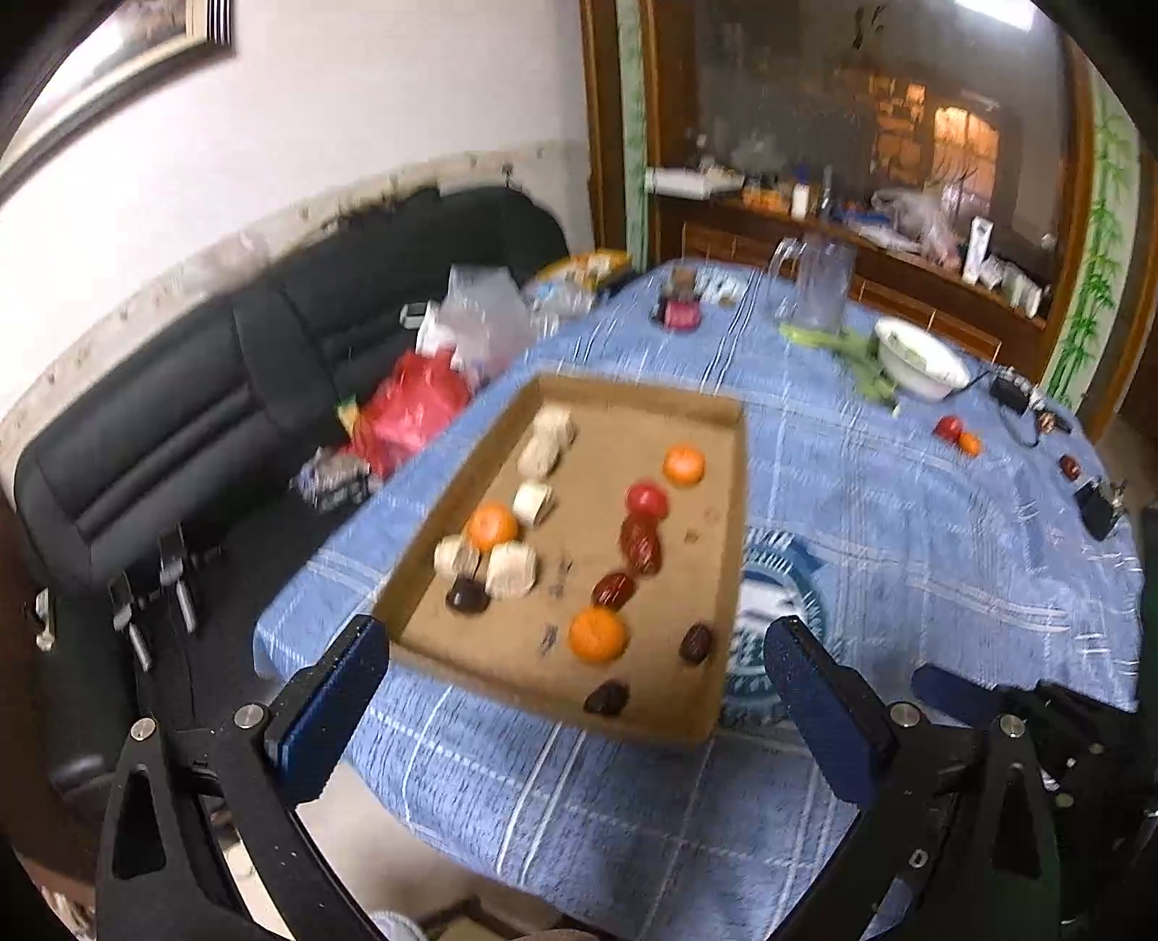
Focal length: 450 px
**In this gripper camera view, is the orange at pixel column 597, row 635 too wide to fit between fingers that open to 0.9 inches?
A) No
B) Yes**
B)

**How must the cardboard tray at pixel column 492, row 651 translate in the camera frame (left/right, up/down, forward/back) to arrive where the red tomato at pixel column 645, row 494 is?
A) 4.0 inches right / 3.8 inches up / 2.3 inches forward
B) 4.0 inches right / 3.8 inches down / 2.3 inches forward
C) 4.0 inches left / 3.8 inches up / 2.3 inches forward
D) 4.0 inches left / 3.8 inches down / 2.3 inches forward**
A)

